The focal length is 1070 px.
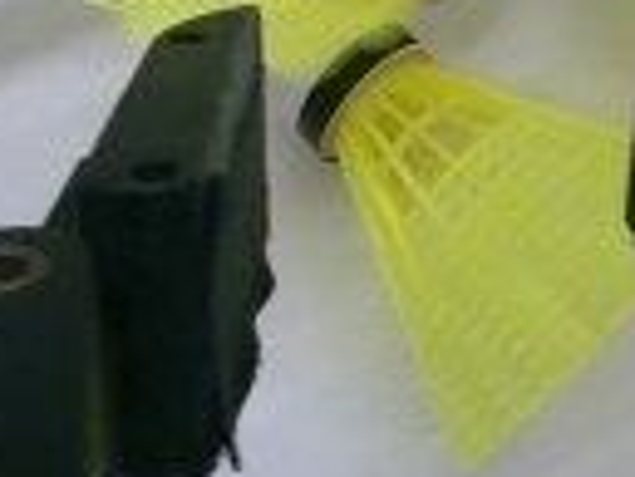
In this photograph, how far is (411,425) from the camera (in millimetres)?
203

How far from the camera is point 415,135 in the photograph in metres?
0.170

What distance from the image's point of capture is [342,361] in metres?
0.203

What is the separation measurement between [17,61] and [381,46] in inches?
2.82

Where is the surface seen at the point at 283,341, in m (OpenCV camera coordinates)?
(-0.006, 0.019, 0.202)

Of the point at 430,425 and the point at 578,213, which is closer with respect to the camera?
the point at 578,213

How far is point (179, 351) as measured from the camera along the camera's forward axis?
0.266 feet

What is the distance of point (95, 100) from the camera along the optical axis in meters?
0.202

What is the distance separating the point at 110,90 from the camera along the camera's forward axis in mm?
202

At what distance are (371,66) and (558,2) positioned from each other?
0.058m

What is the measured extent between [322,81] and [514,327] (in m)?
0.051

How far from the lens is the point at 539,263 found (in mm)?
166

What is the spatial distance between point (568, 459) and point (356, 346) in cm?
4.6

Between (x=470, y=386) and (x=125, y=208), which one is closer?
(x=125, y=208)

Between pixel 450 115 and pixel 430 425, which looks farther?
pixel 430 425

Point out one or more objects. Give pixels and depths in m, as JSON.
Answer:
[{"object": "yellow shuttle", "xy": [479, 233], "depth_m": 0.165}]

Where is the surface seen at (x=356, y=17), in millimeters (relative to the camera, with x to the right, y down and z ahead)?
(7, -37, 177)

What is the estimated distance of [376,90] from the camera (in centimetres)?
17.5
